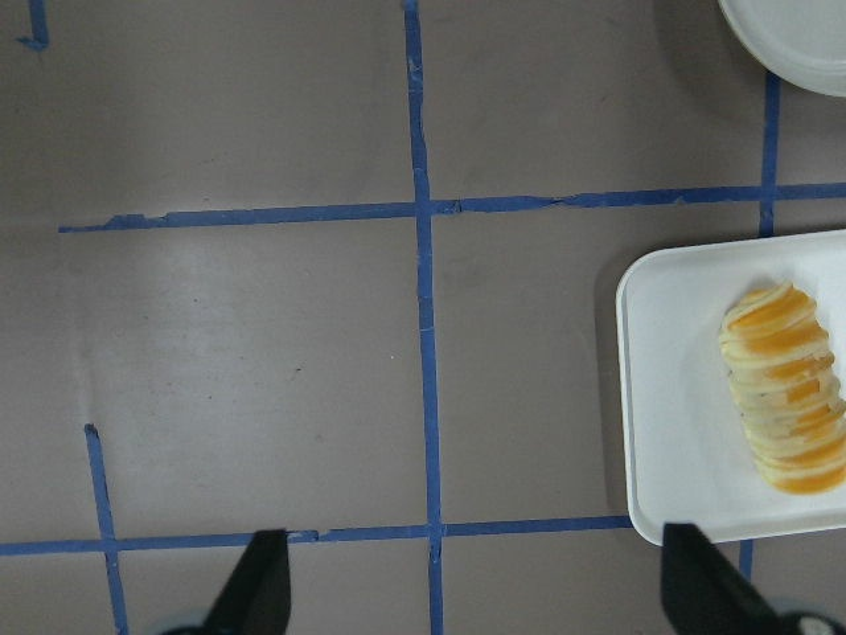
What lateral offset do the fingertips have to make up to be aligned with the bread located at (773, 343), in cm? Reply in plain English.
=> Lining my fingers up with the bread located at (773, 343) takes a sideways move of 21.1 cm right.
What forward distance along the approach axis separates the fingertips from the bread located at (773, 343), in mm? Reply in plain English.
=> Moving straight along its axis, the tool tip reaches the level of the bread located at (773, 343) after 241 mm.
